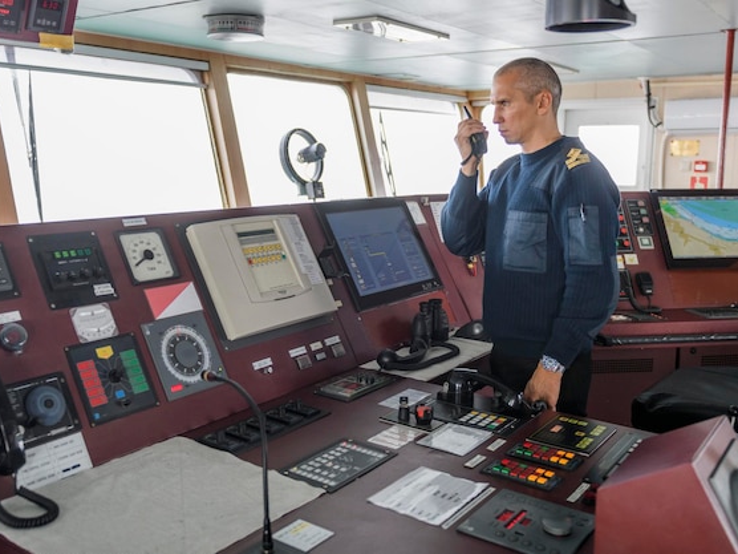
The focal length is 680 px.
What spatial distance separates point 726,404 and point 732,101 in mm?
4753

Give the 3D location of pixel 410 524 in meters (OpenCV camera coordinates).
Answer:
(0.08, 0.45, 1.23)

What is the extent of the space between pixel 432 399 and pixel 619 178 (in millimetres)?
6057

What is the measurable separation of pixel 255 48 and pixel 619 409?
3.19 metres

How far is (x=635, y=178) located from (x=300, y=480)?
656 cm

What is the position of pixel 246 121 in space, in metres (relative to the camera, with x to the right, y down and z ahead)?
(-0.91, -1.15, 5.05)

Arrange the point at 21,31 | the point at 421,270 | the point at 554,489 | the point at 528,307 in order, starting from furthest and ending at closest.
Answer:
the point at 421,270 → the point at 528,307 → the point at 21,31 → the point at 554,489

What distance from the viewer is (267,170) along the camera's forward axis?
5377 mm

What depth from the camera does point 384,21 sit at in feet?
12.3

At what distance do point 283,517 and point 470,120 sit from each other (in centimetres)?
171

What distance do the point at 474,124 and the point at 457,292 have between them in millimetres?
753

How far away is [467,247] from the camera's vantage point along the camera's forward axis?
2.57 metres

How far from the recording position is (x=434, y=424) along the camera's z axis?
5.62ft

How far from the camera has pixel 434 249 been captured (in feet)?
9.54

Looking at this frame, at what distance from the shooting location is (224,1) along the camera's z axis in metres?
3.24

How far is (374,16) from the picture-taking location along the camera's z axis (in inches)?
143

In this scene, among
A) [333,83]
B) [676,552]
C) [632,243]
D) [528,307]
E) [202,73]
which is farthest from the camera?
[333,83]

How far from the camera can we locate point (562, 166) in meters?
2.17

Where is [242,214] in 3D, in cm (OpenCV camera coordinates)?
(-41, -20, 219)

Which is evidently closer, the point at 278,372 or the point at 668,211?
the point at 278,372

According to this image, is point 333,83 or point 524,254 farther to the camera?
point 333,83

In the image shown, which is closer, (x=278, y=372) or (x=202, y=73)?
(x=278, y=372)

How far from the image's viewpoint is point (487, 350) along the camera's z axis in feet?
7.99
